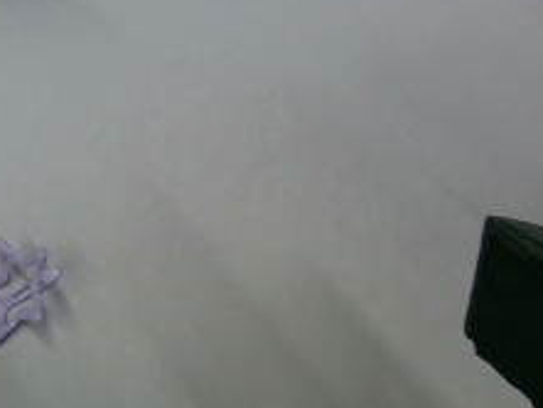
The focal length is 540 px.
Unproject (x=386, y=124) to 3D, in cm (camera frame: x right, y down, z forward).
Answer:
(3.5, -2.5, 17.4)

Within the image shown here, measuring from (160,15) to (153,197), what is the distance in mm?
83

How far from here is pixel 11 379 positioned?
12.9 centimetres

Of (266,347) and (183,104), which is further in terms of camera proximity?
(183,104)

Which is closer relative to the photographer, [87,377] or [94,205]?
[87,377]

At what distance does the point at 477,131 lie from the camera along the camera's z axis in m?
0.17

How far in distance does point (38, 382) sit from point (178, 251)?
0.166 feet

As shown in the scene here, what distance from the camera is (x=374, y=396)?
0.13m

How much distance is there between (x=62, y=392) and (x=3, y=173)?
7.5 centimetres

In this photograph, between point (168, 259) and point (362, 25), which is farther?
point (362, 25)

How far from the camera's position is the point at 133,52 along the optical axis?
19.1 centimetres

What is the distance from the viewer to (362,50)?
19.0 centimetres

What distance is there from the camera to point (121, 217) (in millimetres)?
155

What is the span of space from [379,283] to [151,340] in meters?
0.06

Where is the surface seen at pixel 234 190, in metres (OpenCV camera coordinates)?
(-0.011, -0.004, 0.160)

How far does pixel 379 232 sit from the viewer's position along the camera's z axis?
0.15 m

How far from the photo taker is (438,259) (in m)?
0.15

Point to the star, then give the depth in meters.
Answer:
[18, 288], 0.142 meters
